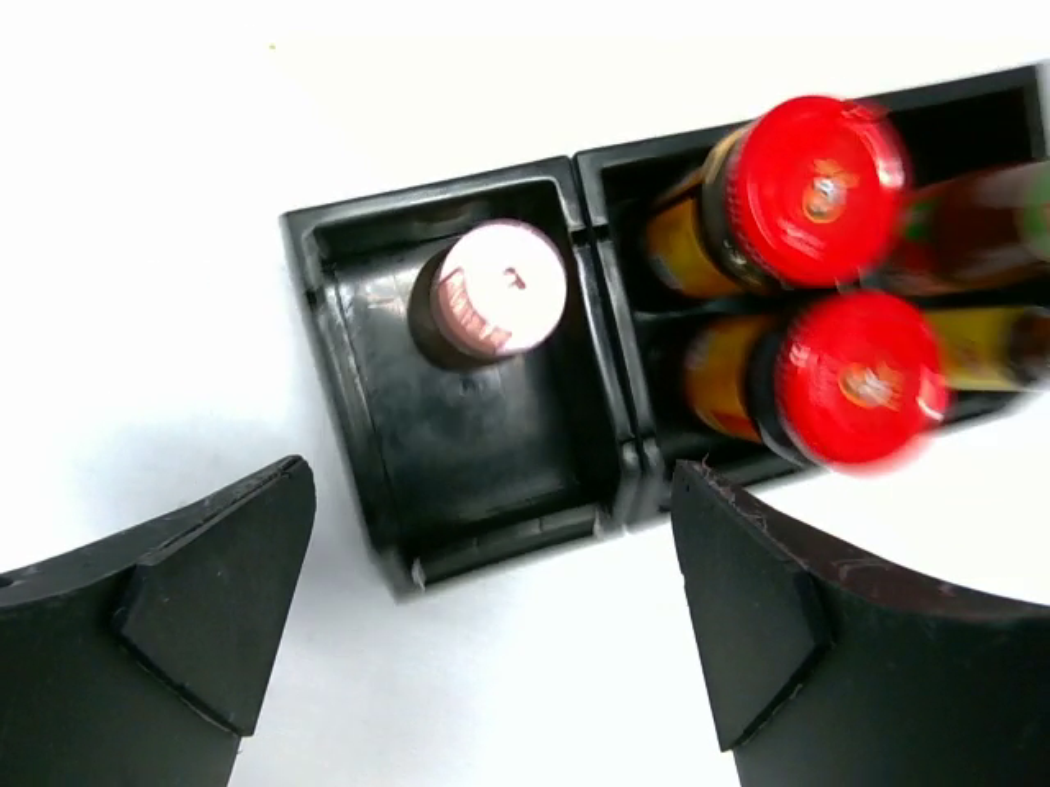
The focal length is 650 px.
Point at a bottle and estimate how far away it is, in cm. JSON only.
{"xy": [793, 204], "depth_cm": 21.8}
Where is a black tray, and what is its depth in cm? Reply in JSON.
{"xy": [509, 459], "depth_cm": 34.7}
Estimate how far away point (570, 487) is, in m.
0.35
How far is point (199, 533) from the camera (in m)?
0.10
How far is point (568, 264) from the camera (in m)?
0.27
